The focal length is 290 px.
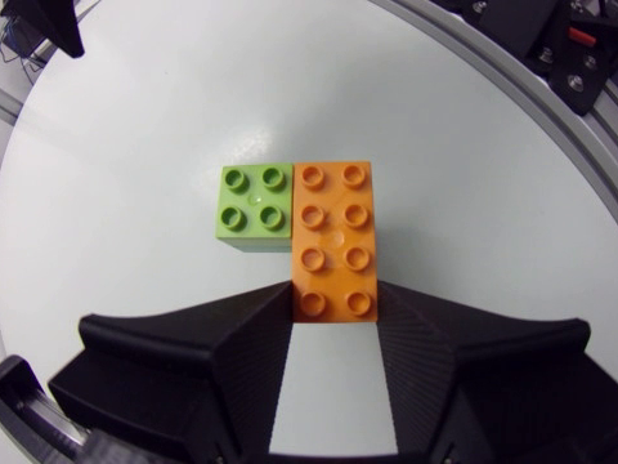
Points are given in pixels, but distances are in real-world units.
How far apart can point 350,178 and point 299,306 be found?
0.055 m

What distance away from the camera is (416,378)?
0.057 meters

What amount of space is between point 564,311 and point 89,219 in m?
0.435

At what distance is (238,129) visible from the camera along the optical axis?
0.222m

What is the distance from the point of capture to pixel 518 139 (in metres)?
0.166

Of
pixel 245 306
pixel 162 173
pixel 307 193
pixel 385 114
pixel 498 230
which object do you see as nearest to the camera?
pixel 245 306

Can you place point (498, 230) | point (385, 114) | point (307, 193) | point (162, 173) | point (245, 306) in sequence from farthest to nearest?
1. point (162, 173)
2. point (385, 114)
3. point (498, 230)
4. point (307, 193)
5. point (245, 306)

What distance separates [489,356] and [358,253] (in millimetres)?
76

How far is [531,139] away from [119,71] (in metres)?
0.477

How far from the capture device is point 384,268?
0.177 meters

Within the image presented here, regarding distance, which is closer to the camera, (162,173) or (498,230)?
(498,230)

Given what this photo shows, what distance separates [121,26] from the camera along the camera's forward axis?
33.8 cm

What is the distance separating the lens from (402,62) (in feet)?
0.650

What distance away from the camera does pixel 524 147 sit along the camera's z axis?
6.45 inches

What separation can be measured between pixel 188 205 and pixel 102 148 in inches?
6.70

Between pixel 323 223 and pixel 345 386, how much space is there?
0.118 meters

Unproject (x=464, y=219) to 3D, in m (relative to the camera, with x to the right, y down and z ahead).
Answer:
(0.099, -0.007, 0.169)

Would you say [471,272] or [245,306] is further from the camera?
[471,272]

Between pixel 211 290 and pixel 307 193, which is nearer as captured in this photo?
pixel 307 193

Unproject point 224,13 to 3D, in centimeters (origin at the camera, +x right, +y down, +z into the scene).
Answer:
(-10.6, -25.2, 26.3)

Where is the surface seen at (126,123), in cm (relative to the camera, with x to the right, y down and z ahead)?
(-20.6, -11.5, 26.4)

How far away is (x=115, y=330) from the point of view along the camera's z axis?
39 millimetres

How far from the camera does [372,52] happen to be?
20.6cm
